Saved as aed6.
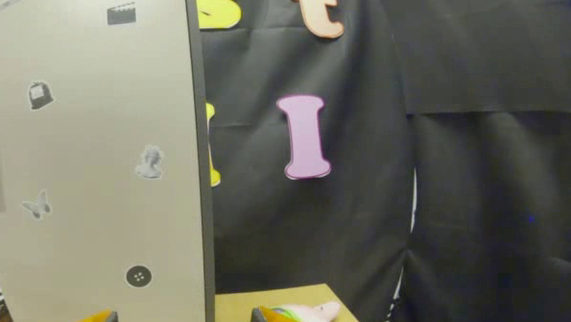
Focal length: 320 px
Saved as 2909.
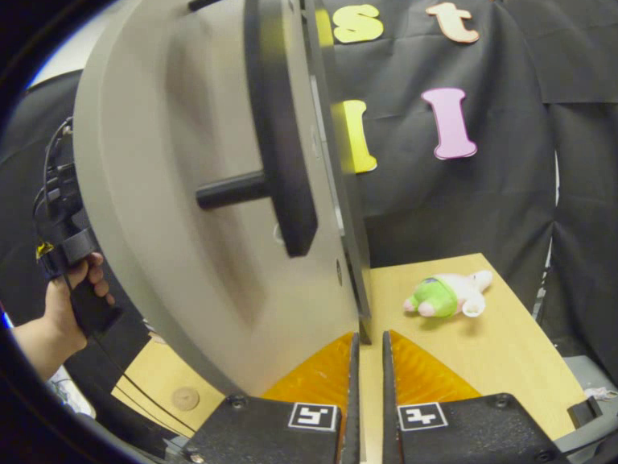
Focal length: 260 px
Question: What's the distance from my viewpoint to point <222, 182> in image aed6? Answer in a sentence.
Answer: It's 99.8 cm away.

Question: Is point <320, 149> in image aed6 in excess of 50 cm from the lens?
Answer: Yes

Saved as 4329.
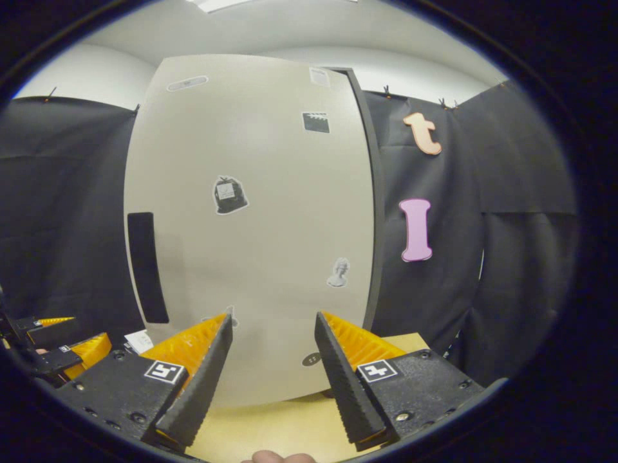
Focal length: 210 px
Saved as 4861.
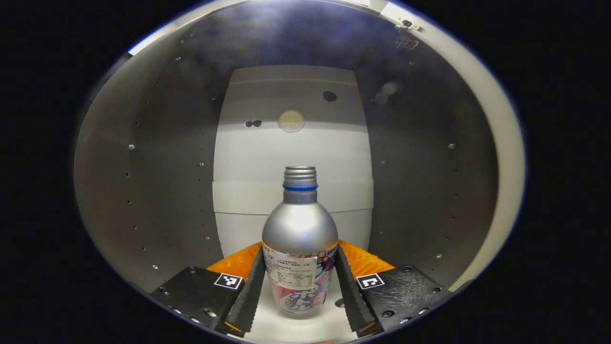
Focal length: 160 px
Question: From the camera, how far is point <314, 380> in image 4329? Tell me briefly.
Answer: Depth: 32.5 cm.

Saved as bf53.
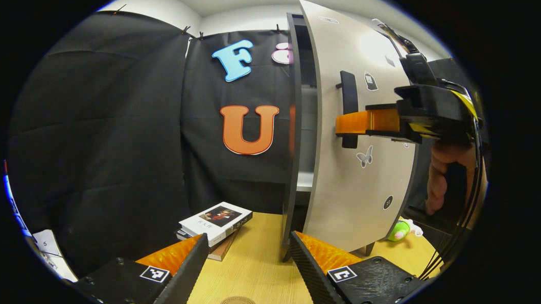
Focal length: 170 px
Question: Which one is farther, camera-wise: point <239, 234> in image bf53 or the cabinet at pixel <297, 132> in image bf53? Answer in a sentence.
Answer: It would be point <239, 234> in image bf53.

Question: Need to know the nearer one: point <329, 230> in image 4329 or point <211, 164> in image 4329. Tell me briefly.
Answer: Point <211, 164> in image 4329, it seems.

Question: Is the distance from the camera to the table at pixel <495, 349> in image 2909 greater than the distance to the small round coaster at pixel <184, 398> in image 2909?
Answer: No

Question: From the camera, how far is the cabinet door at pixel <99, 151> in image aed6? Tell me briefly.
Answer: Around 36.2 cm.

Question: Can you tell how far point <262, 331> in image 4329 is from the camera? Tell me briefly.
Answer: Approximately 27.1 cm.

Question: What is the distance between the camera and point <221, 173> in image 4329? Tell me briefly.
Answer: Looks like 23.3 cm.

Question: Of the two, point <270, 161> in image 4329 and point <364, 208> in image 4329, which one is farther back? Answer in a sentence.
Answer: Point <364, 208> in image 4329 is more distant.

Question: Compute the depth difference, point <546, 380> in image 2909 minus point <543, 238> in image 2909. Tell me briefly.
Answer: -55.6 cm.

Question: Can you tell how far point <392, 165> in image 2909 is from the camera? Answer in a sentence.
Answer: I'd say 85.4 cm.

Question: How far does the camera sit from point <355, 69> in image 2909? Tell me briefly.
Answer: Approximately 75.7 cm.

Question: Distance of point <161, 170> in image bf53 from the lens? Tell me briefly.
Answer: Close to 73.3 cm.

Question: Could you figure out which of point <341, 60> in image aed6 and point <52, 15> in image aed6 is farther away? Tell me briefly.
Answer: Point <341, 60> in image aed6.

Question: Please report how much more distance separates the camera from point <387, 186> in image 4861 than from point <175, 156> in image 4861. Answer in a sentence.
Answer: It's 10.1 cm farther away.

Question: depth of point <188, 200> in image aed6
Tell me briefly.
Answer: Somewhere near 41.9 cm.

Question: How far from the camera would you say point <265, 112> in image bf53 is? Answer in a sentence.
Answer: Point <265, 112> in image bf53 sits about 83.7 cm away.

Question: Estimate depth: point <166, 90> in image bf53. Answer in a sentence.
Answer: I'd say 71.8 cm.

